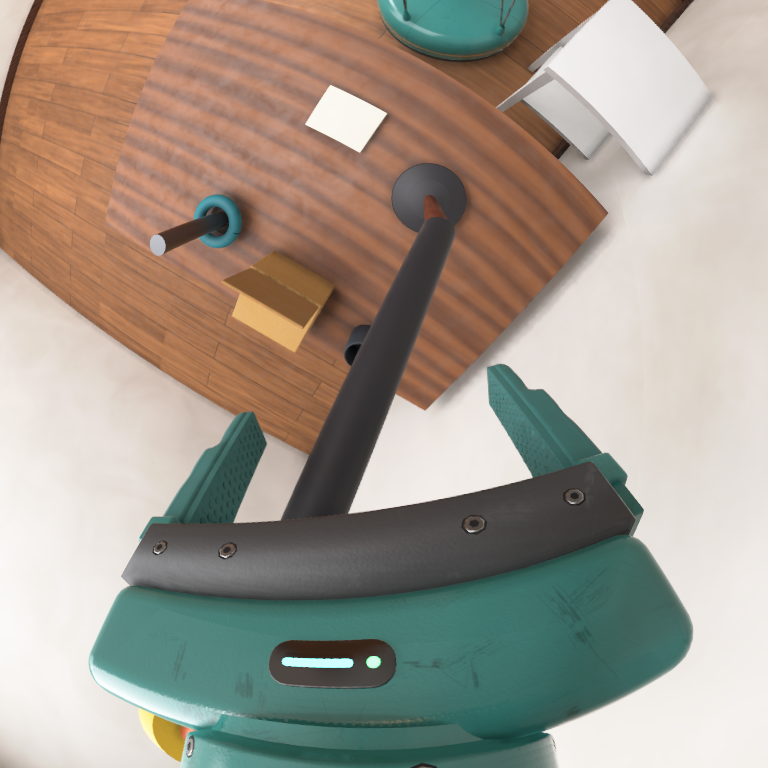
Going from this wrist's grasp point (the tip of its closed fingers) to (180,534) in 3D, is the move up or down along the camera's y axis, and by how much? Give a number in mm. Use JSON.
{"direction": "down", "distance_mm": 25}

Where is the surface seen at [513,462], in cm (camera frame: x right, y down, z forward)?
(21.9, 13.3, 52.0)

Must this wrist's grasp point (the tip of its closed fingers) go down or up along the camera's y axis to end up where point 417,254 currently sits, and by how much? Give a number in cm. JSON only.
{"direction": "up", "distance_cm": 9.8}

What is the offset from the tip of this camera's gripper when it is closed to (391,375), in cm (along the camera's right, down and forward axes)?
(1.0, -1.5, 1.6)

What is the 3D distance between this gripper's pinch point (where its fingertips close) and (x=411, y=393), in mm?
653

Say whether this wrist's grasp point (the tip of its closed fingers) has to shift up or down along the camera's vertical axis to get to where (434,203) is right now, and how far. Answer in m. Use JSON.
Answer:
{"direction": "up", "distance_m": 0.225}

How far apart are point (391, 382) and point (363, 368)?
16 millimetres

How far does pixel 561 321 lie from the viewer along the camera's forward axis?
0.580m

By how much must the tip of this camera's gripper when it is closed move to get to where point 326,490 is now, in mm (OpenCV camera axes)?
(-18, 34, -17)

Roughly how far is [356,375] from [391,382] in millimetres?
18

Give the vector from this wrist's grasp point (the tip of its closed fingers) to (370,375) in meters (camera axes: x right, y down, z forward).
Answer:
(0.000, -0.015, 0.011)

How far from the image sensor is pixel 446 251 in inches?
8.81

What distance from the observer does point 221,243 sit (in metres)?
0.569

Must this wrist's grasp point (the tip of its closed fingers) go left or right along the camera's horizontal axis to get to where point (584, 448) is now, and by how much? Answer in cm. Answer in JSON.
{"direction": "right", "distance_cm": 6.4}

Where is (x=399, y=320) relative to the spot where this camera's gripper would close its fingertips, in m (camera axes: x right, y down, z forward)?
(0.015, -0.046, 0.028)

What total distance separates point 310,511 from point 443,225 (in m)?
0.214

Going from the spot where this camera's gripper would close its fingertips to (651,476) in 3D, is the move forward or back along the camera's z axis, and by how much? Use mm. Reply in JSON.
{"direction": "forward", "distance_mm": 130}

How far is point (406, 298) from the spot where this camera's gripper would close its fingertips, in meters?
0.074

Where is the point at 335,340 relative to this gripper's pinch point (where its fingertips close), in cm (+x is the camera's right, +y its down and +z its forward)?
(-10.3, -10.9, 58.2)

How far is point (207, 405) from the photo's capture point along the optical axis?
1.967 meters
